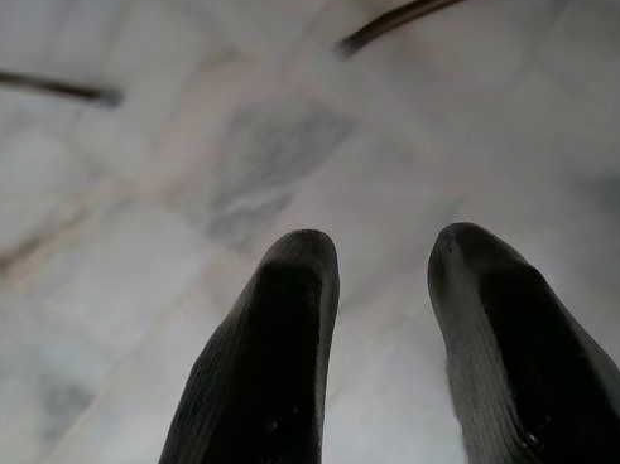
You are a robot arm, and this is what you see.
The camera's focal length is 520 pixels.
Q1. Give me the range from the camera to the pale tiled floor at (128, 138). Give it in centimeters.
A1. 82.8

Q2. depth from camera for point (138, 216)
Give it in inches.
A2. 32.0

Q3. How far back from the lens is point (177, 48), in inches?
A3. 32.3

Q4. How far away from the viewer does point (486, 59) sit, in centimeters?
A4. 74.8

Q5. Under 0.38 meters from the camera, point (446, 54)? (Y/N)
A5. N.

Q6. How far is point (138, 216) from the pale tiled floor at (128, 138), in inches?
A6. 5.0

